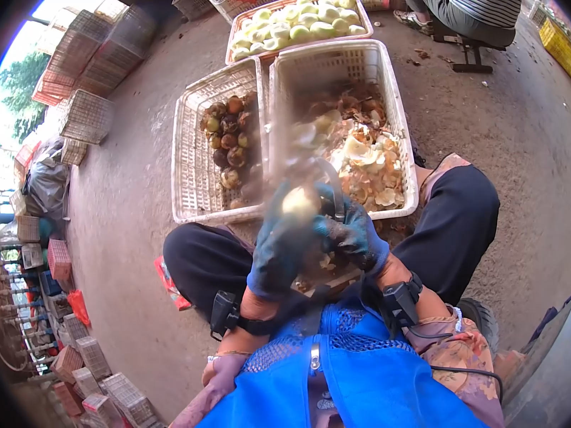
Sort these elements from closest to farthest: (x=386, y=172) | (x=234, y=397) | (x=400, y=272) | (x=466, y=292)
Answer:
(x=234, y=397) → (x=400, y=272) → (x=386, y=172) → (x=466, y=292)

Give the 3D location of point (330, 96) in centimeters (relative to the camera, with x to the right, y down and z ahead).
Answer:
(14.5, -39.5, 64.8)

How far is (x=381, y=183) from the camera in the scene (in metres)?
0.497

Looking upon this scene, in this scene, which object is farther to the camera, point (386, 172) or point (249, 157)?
point (249, 157)

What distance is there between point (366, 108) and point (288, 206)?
494mm

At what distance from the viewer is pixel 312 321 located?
0.315 m

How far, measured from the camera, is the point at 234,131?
796mm

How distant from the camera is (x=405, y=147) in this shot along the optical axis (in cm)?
42.1

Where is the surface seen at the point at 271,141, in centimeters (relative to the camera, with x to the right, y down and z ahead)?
(-3.7, -18.6, 54.0)

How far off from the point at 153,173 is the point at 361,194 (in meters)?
1.081

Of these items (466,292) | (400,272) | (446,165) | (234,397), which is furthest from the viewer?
(466,292)

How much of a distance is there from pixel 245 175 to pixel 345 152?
46.5cm

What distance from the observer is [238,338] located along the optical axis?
31.5cm

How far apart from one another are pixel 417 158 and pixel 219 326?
66.7 cm

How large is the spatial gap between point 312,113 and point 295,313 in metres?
0.595

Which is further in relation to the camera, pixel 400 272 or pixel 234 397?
pixel 400 272

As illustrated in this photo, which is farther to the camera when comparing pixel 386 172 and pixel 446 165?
pixel 386 172

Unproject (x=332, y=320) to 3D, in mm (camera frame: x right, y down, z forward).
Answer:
(74, 171, 318)

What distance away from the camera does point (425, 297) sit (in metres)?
0.266

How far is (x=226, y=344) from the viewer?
0.323 m

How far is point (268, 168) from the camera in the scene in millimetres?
536

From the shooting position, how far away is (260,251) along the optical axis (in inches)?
11.86

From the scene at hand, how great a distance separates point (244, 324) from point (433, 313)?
297 mm
